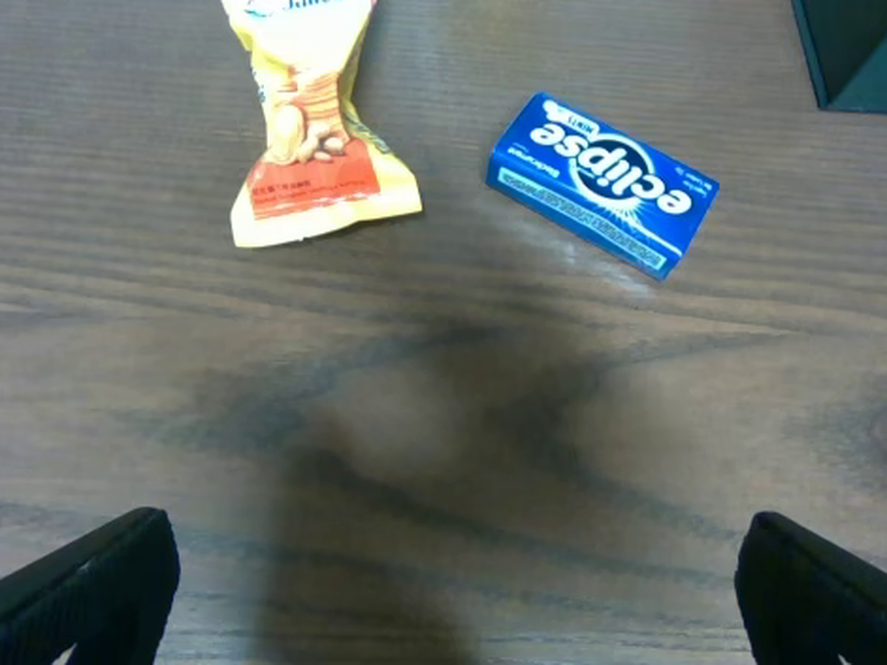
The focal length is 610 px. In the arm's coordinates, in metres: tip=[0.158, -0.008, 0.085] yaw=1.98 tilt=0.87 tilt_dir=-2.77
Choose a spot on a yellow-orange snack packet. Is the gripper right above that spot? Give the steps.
Yellow-orange snack packet: at (328, 178)
Spot straight below the gripper: (433, 566)
Offset right in the picture ≈ -0.040 m
Offset up in the picture ≈ 0.123 m
Picture right, in the arm's axes = (cos(yaw), sin(yaw)) = (cos(1.98), sin(1.98)) = (-0.398, 0.917)
Picture up, in the arm's axes = (-sin(yaw), cos(yaw)) = (-0.917, -0.398)
Move = offset right × picture right + offset up × picture up = -0.040 × (-0.398, 0.917) + 0.123 × (-0.917, -0.398) = (-0.097, -0.086) m
Goal = tip + move = (0.158, -0.008) + (-0.097, -0.086) = (0.061, -0.094) m
Length of the move = √((-0.097)² + (-0.086)²) = 0.130 m
Lined up (within 0.02 m)? 0.130 ≥ 0.02, so no
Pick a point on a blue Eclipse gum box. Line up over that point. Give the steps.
Blue Eclipse gum box: at (580, 172)
Spot straight below the gripper: (433, 566)
Offset right in the picture ≈ 0.048 m
Offset up in the picture ≈ 0.130 m
Picture right, in the arm's axes = (cos(yaw), sin(yaw)) = (cos(1.98), sin(1.98)) = (-0.398, 0.917)
Picture up, in the arm's axes = (-sin(yaw), cos(yaw)) = (-0.917, -0.398)
Move = offset right × picture right + offset up × picture up = 0.048 × (-0.398, 0.917) + 0.130 × (-0.917, -0.398) = (-0.138, -0.008) m
Goal = tip + move = (0.158, -0.008) + (-0.138, -0.008) = (0.020, -0.016) m
Length of the move = √((-0.138)² + (-0.008)²) = 0.138 m
Lined up before moving (within 0.02 m)? 0.138 ≥ 0.02, so no
